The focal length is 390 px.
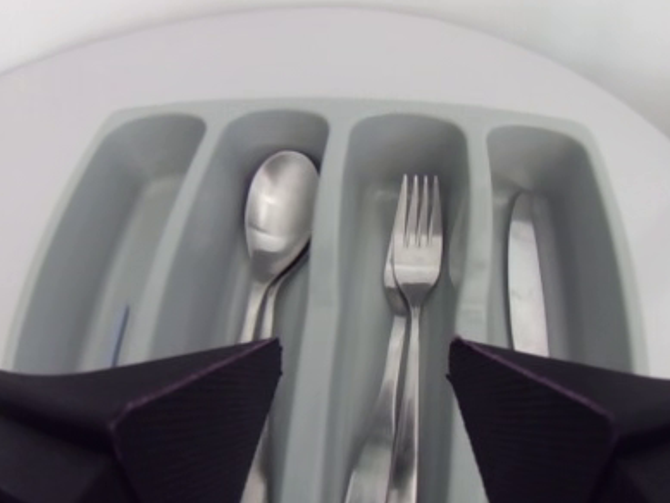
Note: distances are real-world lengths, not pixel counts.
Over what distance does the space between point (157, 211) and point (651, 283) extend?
316mm

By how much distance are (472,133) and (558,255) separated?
83 mm

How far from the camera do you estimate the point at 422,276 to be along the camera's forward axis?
7.40 inches

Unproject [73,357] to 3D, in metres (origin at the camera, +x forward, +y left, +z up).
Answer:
(0.180, 0.149, -0.059)

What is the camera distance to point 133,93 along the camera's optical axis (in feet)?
1.046

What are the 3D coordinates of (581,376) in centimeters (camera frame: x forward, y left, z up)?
(6.2, -4.7, -2.5)

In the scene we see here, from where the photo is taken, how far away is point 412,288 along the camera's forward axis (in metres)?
0.186

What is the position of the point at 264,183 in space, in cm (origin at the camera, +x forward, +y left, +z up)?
(20.6, 3.8, 3.6)

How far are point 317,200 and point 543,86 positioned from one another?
241 mm

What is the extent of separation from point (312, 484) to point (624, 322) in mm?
138

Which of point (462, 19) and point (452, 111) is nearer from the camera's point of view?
point (452, 111)

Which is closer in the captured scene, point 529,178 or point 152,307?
point 152,307

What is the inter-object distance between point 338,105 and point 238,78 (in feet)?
0.540

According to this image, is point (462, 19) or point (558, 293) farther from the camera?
point (462, 19)

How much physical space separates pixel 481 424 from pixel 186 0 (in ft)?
1.689

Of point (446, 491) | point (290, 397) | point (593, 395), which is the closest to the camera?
point (593, 395)

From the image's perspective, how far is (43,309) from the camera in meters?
0.161

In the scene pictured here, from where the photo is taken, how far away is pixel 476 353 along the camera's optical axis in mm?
94

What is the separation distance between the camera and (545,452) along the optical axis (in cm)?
6.0

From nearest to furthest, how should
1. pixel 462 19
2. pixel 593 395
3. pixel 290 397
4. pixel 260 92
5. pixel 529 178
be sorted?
pixel 593 395, pixel 290 397, pixel 529 178, pixel 260 92, pixel 462 19

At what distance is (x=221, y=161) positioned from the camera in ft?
0.618

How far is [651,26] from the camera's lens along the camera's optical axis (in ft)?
0.986

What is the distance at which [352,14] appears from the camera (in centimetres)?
35.2
